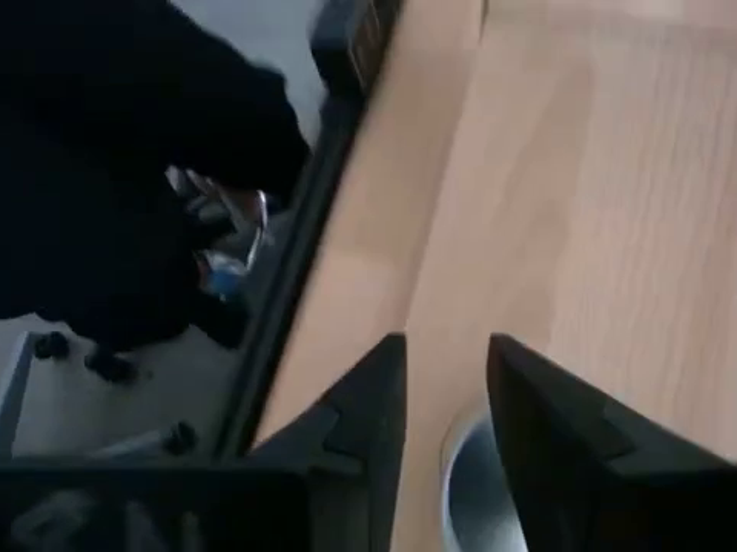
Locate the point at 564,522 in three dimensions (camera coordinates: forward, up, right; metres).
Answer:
(0.065, -0.033, 0.027)

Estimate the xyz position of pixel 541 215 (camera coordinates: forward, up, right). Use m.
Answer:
(0.248, 0.031, 0.089)

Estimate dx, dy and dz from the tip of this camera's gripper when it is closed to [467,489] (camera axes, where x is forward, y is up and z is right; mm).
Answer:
(114, -79, 27)

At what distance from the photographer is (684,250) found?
235 mm

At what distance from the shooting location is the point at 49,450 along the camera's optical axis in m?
1.08

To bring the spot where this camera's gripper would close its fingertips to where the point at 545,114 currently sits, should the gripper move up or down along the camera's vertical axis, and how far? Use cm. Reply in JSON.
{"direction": "up", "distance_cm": 10.6}

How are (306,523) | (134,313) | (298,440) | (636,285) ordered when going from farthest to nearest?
(134,313)
(636,285)
(298,440)
(306,523)

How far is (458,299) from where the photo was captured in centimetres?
24.3

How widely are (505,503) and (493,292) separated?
0.320 ft

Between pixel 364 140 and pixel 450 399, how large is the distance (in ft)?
0.59

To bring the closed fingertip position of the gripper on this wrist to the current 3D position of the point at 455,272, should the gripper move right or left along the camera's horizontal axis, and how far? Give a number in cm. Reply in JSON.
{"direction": "right", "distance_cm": 2.6}

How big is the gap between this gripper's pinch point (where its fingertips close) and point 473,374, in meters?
0.13

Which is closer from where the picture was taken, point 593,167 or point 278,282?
point 593,167

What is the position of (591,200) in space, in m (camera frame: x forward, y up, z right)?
(0.247, 0.039, 0.115)

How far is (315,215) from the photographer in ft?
1.02

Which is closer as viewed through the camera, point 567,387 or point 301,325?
point 567,387

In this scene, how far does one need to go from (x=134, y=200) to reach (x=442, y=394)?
43.9 centimetres

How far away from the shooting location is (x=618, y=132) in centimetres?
25.5

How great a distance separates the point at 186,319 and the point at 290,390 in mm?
331

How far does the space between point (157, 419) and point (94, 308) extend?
0.62 metres

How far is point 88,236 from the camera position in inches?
20.43

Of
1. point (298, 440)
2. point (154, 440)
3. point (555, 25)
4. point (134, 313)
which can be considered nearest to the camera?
point (298, 440)

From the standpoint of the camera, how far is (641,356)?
225 millimetres

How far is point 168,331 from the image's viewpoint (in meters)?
0.58

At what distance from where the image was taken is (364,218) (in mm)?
312

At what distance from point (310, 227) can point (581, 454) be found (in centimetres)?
26.2

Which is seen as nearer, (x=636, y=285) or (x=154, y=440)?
(x=636, y=285)
